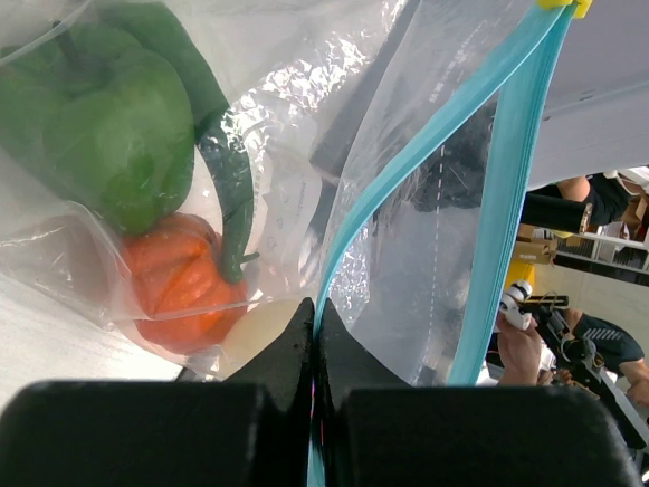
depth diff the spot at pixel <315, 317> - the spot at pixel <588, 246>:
-409.7 cm
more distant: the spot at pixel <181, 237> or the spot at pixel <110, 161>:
the spot at pixel <181, 237>
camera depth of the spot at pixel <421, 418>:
3.3 cm
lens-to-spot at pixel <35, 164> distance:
20.1 cm
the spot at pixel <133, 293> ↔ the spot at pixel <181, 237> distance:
4.0 cm
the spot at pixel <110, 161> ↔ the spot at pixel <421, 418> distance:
21.3 cm
